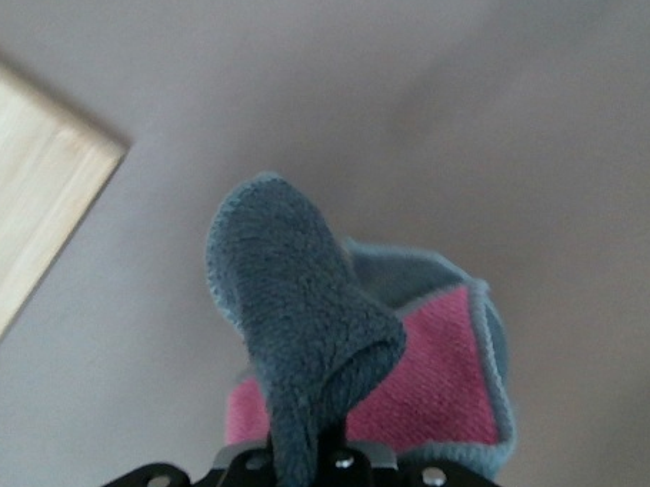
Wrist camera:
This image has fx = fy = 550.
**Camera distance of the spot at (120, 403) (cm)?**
I'd say 50.6 cm.

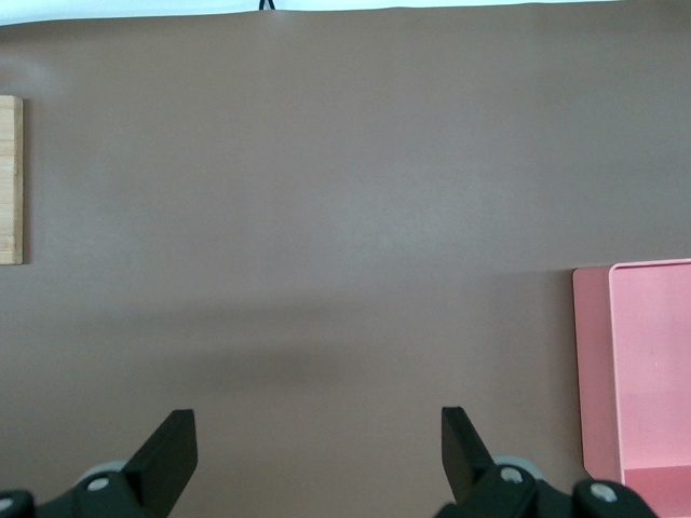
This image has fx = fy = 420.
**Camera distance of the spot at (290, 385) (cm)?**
I'd say 60.7 cm.

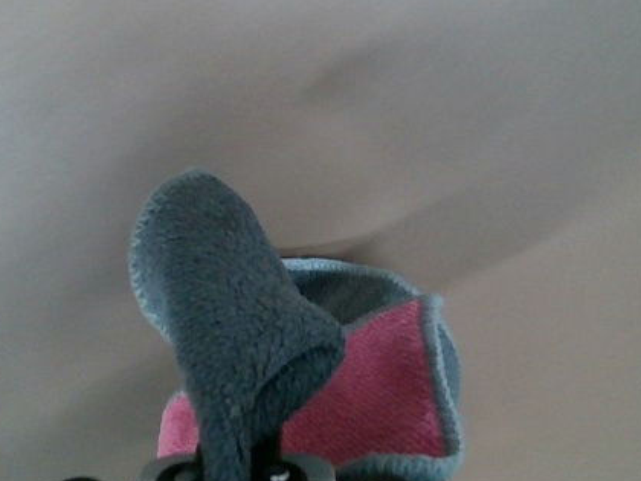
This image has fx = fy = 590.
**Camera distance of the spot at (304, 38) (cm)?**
I'd say 21.9 cm.

